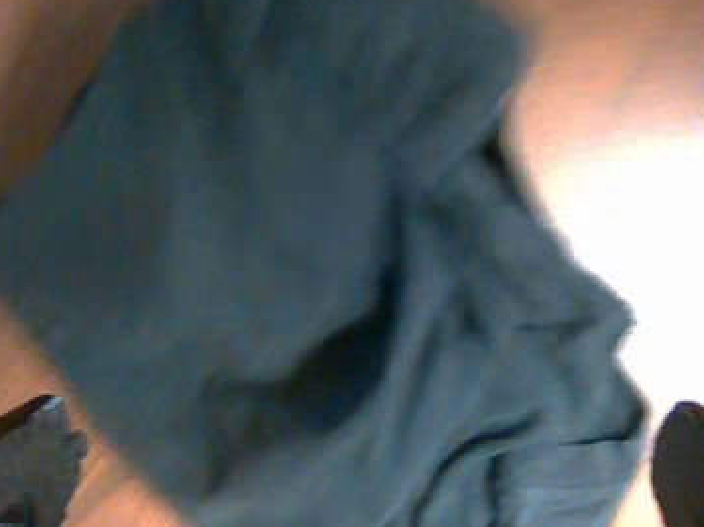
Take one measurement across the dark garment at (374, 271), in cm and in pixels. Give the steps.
Real size ~ 20.2 cm
Edges: (159, 487), (498, 148)
Size in the image = sqrt((498 - 159)**2 + (487 - 148)**2) = 479 px
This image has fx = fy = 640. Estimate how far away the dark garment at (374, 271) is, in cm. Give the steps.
Distance = focal length * real size / size in the image = 640 * 20.2 / 479 = 27.0 cm
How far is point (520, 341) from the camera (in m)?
0.279
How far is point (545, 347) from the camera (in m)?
0.283
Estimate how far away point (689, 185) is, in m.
0.311
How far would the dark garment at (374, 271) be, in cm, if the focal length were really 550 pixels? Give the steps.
Distance = focal length * real size / size in the image = 550 * 20.2 / 479 = 23.2 cm
